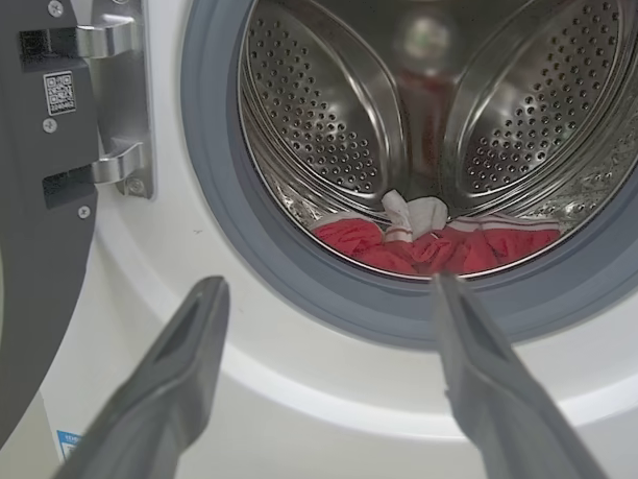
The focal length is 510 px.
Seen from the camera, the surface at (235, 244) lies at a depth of 37.9 cm.
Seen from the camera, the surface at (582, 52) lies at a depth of 65.1 cm.
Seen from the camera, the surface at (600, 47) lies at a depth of 64.8 cm.
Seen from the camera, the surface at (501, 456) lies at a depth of 6.9 cm.
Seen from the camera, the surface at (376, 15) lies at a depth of 64.9 cm.
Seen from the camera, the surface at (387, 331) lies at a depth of 39.9 cm.
